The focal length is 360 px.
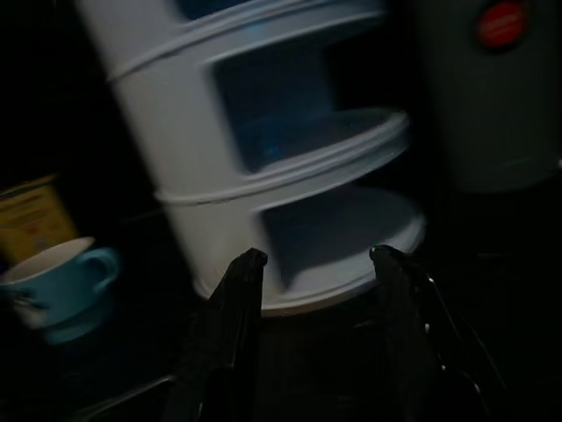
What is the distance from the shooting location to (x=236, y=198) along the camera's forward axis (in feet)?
0.808

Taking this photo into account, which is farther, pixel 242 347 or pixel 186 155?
pixel 186 155

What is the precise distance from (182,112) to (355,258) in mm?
179

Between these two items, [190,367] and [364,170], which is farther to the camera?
[364,170]

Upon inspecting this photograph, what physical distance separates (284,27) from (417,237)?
204mm

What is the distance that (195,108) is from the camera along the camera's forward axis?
226 mm

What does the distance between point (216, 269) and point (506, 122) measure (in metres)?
0.293

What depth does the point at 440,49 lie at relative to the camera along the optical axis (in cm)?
33.0

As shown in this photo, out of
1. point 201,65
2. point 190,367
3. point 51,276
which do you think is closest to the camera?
point 190,367

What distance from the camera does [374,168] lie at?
25.4 centimetres

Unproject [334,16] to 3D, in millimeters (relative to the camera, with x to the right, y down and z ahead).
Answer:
(31, -123, 222)

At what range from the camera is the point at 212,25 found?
20.6 centimetres

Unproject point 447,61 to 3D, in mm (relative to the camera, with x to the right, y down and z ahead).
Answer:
(151, -141, 330)

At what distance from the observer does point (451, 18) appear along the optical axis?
30.9 cm

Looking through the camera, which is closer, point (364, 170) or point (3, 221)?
point (364, 170)

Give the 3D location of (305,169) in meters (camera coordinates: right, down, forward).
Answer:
(0.014, -0.030, 0.242)

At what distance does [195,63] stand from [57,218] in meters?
0.284

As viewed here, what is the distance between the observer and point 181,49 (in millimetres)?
212

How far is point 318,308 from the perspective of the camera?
11.06 inches

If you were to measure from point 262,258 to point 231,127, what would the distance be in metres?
0.150

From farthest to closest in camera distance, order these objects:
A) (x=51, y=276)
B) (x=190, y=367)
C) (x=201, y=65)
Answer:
(x=51, y=276) → (x=201, y=65) → (x=190, y=367)

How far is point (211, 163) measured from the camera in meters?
0.240

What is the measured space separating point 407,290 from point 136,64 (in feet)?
0.723
